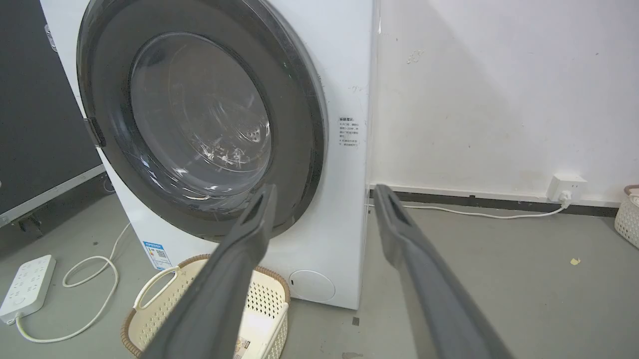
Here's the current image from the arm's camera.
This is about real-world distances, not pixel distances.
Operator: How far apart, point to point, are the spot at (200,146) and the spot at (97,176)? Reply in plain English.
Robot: distance from the spot at (200,146) to the spot at (97,176) is roughly 105.7 cm
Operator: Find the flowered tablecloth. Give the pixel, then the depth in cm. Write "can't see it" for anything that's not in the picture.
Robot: can't see it
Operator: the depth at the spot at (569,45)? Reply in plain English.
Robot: The distance from the camera to the spot at (569,45) is 66.1 cm.
